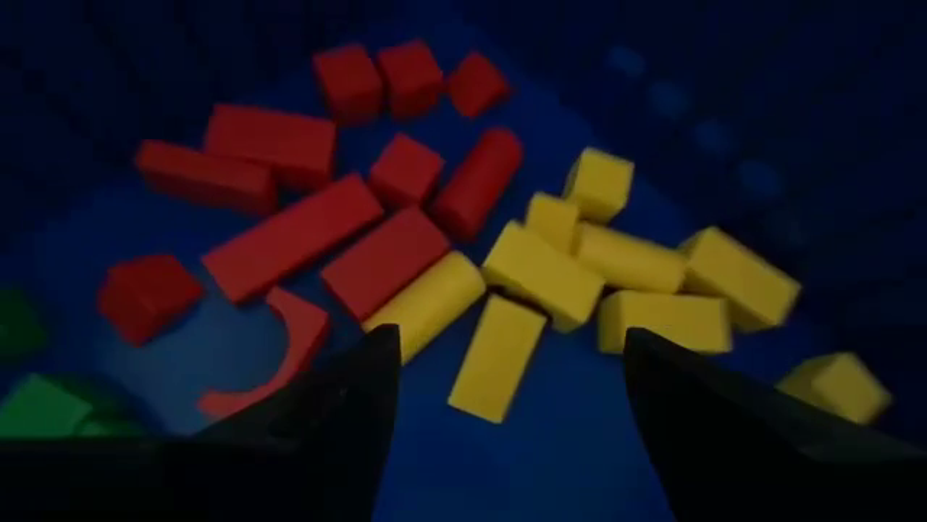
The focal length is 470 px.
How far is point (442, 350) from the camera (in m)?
0.250
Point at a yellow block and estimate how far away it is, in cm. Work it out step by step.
Location: (498, 355)
Endpoints: (475, 415), (519, 304)
Apparent size = sqrt((519 - 475)**2 + (415 - 304)**2) = 119 px
Actual size ~ 6.0 cm
Distance = focal length * actual size / apparent size = 470 * 6.0 / 119 = 23.7 cm
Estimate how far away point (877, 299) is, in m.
0.240
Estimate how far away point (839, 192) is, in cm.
22.1
